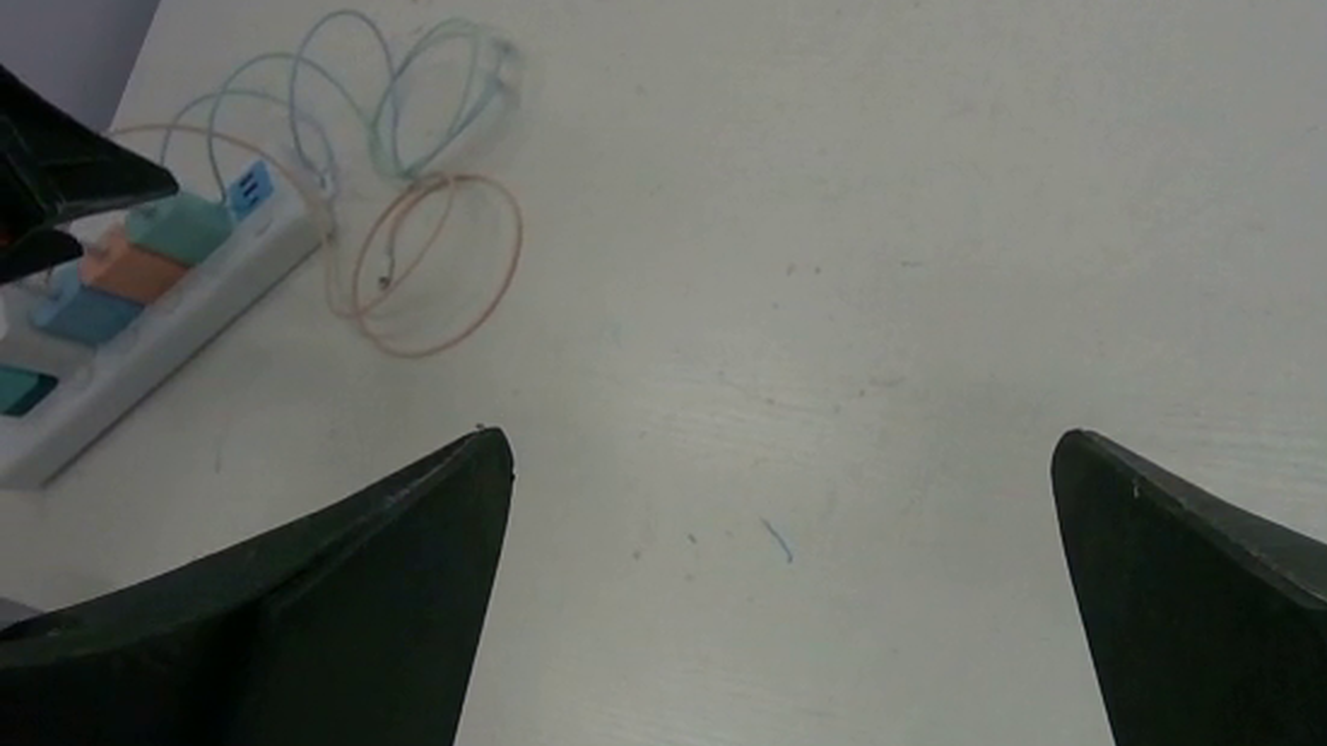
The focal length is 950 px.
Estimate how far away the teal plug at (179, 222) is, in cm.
62.4
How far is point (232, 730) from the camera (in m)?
0.076
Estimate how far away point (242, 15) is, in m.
0.740
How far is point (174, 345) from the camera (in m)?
0.620
